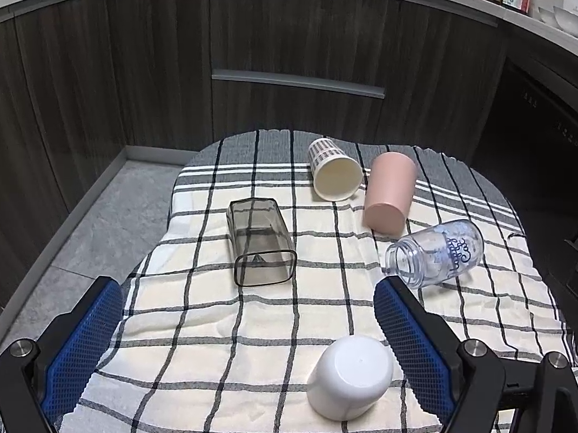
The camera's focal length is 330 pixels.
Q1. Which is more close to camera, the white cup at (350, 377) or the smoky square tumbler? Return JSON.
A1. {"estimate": "white cup"}

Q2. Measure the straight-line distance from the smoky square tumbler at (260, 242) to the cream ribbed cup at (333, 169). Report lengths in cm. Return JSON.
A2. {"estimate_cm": 15.7}

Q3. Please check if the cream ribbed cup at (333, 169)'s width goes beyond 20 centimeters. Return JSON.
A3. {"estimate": false}

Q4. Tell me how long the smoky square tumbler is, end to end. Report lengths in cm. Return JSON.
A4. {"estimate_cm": 10.1}

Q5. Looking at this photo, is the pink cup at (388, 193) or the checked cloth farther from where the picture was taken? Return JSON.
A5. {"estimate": "pink cup"}

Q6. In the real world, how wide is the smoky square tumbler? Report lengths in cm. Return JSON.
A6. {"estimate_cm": 7.0}

